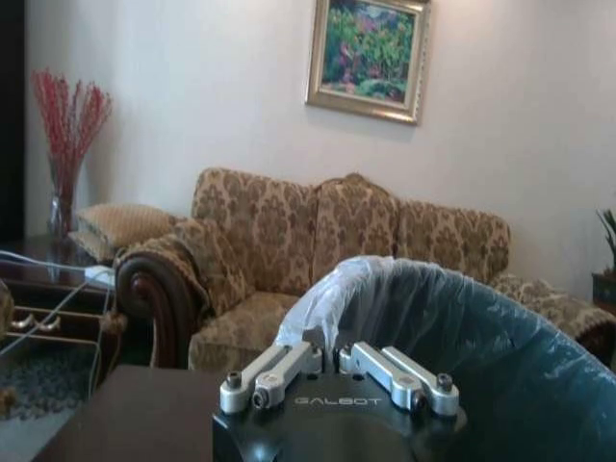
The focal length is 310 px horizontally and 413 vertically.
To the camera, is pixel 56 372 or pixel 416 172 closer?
pixel 56 372

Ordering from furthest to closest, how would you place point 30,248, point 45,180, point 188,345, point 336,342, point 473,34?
point 473,34 > point 45,180 > point 30,248 > point 188,345 > point 336,342

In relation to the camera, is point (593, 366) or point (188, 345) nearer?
point (593, 366)

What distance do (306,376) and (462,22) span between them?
2.603 metres

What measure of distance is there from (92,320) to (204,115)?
118.6 cm

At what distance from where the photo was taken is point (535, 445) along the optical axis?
23.8cm

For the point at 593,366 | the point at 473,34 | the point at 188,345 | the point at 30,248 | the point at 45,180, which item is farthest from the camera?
the point at 473,34

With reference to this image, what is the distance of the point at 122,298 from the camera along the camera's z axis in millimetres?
1256

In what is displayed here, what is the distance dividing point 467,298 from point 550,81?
9.013ft

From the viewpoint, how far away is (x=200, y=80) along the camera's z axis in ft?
6.826

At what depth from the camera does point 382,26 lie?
2.143m

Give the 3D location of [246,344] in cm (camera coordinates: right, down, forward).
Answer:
(-26.7, 34.7, 127.7)

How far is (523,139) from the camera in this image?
2.313 metres

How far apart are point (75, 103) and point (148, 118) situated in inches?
16.36

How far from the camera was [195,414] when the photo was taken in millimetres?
743

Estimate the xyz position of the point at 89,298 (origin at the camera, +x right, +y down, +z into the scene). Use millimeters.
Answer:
(-949, 218, 1318)

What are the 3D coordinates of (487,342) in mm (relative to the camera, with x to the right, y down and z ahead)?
(149, 71, 263)

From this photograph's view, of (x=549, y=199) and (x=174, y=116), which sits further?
(x=549, y=199)

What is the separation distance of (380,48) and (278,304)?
1490mm

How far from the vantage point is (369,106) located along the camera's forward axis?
2.199 m

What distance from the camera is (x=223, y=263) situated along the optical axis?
149.5 centimetres

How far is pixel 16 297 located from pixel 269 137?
144.5cm

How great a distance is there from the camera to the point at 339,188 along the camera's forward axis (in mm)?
2001
